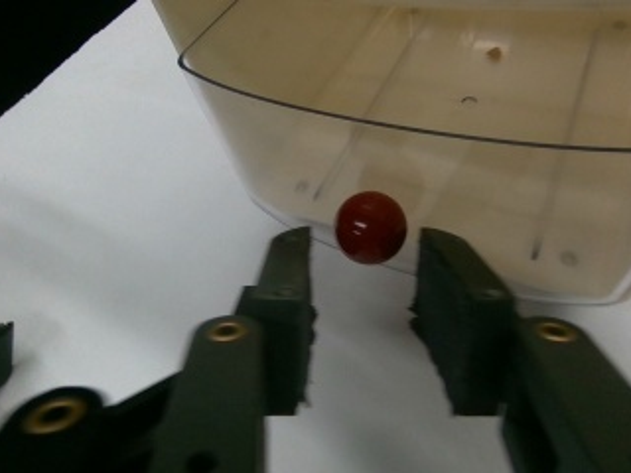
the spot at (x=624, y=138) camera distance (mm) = 166
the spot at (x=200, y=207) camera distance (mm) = 195
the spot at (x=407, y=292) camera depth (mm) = 151
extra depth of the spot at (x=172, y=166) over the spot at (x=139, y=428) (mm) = 153
